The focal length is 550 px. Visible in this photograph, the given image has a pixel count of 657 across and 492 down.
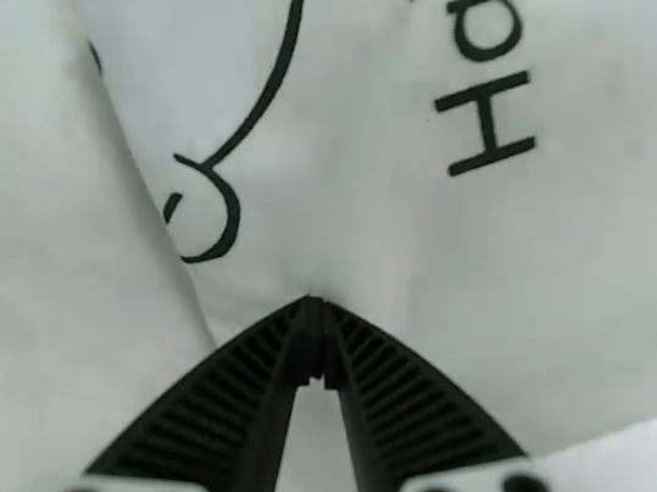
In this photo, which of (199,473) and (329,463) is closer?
(199,473)

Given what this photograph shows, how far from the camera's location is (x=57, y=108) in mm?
144

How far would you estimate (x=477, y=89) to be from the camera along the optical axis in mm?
134

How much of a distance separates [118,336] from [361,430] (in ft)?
0.297

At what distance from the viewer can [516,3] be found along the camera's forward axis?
0.129 m

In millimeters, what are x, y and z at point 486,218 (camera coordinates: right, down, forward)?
(42, -7, 144)

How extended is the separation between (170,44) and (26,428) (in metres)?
0.116

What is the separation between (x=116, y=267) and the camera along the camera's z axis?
15.3 centimetres

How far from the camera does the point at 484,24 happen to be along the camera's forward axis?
130mm

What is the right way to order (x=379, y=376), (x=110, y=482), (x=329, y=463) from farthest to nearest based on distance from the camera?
(x=329, y=463), (x=379, y=376), (x=110, y=482)

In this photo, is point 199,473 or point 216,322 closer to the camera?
point 199,473

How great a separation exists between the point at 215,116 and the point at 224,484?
90 millimetres

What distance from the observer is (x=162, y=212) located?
14.8 cm

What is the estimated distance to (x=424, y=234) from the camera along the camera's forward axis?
14.6 centimetres

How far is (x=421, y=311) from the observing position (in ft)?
0.495

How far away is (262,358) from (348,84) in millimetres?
70

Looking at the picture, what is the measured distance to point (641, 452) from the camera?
0.166 metres

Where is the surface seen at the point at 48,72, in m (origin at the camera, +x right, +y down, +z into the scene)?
(-0.071, -0.044, 0.142)

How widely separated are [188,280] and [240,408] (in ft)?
0.210

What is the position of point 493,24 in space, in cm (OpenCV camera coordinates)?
(3.9, -5.3, 13.0)

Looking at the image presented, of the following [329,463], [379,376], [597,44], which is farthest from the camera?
[329,463]

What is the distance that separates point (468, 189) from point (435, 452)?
0.245 ft
